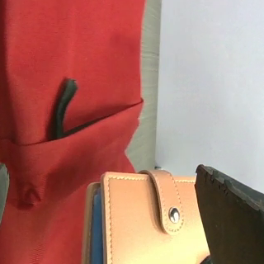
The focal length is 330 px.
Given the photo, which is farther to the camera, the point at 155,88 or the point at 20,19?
the point at 155,88

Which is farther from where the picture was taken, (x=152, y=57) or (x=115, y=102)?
(x=152, y=57)

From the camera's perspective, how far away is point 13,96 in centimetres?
16.4

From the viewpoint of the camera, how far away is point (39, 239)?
225 mm

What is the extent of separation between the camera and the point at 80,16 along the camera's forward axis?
22.4cm

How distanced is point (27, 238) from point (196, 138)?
2.188ft

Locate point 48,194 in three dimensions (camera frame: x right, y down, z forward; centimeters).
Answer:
(-5.1, 3.8, 19.4)

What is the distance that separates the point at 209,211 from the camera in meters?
0.13

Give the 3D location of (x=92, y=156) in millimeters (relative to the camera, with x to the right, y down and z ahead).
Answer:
(-29, 18, 241)

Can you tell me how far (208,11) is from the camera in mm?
787

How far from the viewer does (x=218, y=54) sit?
79.1cm

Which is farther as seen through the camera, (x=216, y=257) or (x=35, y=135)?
(x=35, y=135)

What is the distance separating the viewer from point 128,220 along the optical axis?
0.617ft

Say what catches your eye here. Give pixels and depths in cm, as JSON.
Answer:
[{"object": "wallet", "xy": [140, 242], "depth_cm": 19.1}]

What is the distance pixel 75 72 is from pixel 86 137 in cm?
4.8

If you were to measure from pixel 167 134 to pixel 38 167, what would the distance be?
695mm

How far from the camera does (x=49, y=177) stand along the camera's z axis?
0.19 meters

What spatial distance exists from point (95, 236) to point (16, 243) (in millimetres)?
62
